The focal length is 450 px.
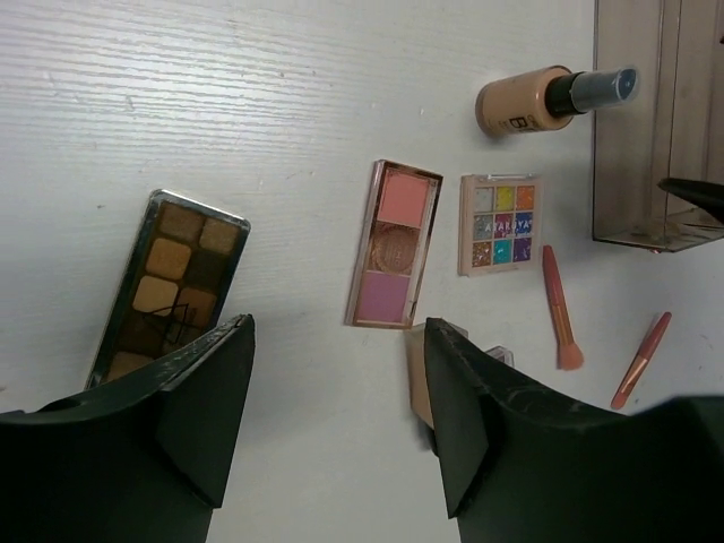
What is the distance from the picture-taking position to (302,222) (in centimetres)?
26.2

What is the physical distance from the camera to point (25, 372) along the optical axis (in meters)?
0.217

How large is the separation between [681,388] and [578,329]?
202mm

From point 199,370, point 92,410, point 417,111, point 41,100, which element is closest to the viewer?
point 92,410

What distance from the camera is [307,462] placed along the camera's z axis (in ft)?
0.969

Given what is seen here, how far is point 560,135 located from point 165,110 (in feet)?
0.909

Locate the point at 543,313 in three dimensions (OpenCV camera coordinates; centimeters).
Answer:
(15.6, 3.1, 36.4)

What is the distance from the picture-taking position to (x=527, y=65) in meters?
0.309

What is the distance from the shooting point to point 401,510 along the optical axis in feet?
1.114

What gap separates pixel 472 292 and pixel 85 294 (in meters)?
0.246

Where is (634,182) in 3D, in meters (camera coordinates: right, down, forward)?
(0.243, -0.081, 0.380)

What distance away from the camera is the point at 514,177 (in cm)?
31.9

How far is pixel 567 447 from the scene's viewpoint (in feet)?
0.162

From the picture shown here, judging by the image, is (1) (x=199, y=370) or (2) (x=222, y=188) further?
(2) (x=222, y=188)

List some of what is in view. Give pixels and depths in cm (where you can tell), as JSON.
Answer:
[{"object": "multicoloured palette", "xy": [499, 224], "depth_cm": 31.6}, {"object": "tan bottle", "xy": [532, 100], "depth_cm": 25.6}, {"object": "brown palette", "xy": [170, 283], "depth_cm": 23.3}, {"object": "tan tube", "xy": [421, 373]}, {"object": "pink palette", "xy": [393, 243], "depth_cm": 28.2}, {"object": "clear box", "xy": [651, 113]}]

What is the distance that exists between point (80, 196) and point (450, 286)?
9.14 inches

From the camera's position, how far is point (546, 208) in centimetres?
34.4
